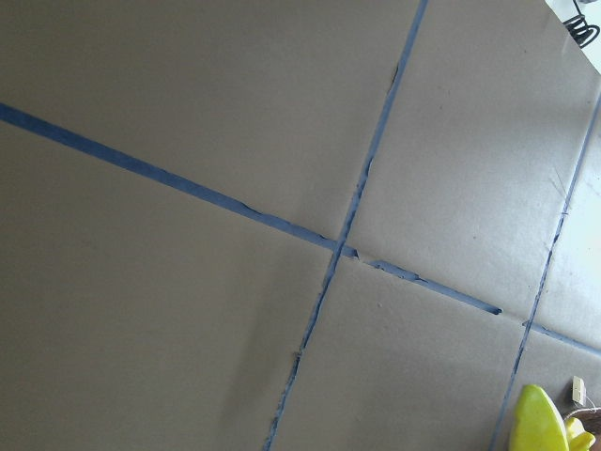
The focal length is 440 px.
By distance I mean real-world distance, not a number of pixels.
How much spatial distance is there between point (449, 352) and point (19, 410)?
1.490 ft

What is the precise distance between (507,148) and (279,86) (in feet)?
1.12

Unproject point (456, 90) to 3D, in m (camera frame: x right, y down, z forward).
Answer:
(0.175, -0.155, 0.492)

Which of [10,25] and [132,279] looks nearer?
[10,25]

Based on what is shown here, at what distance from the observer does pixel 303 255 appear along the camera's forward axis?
40.3 cm

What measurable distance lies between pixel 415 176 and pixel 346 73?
0.449 ft

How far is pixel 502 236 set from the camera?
0.58 meters

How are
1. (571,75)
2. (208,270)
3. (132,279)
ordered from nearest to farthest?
(132,279), (208,270), (571,75)

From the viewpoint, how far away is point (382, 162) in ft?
1.45

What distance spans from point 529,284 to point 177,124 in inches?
21.55

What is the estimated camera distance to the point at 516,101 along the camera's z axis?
55.7cm

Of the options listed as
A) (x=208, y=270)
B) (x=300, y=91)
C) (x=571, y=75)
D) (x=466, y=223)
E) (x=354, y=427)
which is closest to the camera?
(x=208, y=270)

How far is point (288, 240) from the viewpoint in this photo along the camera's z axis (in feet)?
1.29

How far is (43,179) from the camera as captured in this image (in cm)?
28.1

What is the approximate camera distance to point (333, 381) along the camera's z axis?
0.44m

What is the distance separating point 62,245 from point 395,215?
1.026 feet

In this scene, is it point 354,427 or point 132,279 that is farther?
point 354,427

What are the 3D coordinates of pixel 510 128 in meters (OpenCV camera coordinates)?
(0.268, -0.127, 0.558)

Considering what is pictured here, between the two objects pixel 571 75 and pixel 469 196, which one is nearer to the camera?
pixel 469 196

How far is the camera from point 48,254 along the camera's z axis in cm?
28.8

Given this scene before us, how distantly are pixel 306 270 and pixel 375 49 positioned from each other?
22.1cm

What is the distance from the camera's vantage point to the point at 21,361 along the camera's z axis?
0.29m

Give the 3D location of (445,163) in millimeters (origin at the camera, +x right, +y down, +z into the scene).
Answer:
(165, -73, 497)
